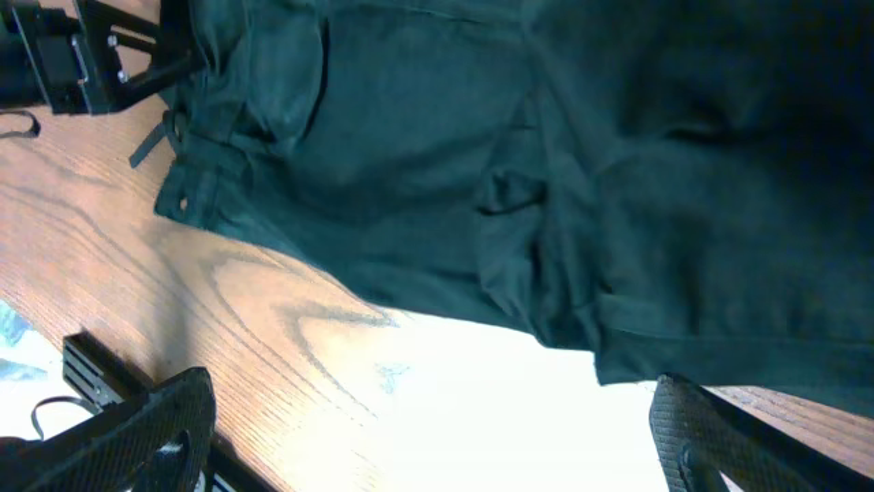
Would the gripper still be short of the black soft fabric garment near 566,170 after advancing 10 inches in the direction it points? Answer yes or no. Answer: no
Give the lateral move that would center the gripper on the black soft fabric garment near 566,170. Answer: Probably 6.0 centimeters right.
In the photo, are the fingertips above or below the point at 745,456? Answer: The fingertips appear above the point at 745,456 in the photo.
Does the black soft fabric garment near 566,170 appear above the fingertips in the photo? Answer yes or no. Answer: Yes.
